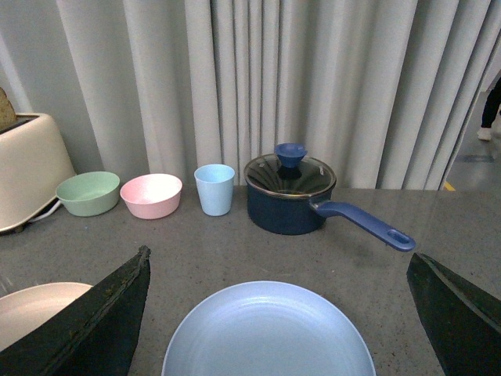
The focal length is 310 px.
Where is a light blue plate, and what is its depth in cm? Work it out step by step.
Location: (271, 334)
Endpoints: (177, 328), (355, 328)
Size in the image = 355 - 177 = 178 px
Physical size: about 20.4 cm
Distance from the camera = focal length * physical size / size in the image = 310 * 20.4 / 178 = 35.5 cm
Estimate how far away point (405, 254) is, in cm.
50.8
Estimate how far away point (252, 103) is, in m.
0.606
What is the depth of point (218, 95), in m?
0.606
